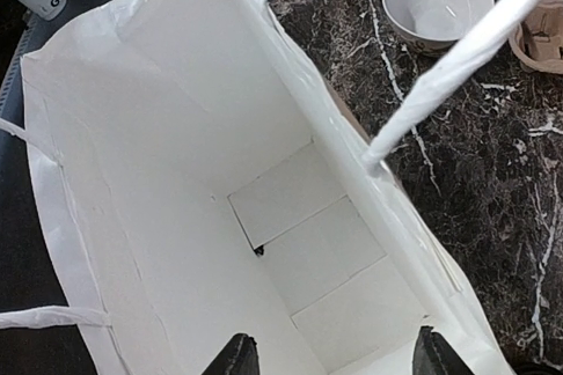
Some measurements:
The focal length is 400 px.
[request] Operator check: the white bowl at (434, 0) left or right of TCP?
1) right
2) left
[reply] 1
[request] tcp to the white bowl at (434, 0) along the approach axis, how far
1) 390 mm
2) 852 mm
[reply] 1
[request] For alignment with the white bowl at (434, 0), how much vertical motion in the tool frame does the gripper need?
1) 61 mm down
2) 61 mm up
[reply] 2
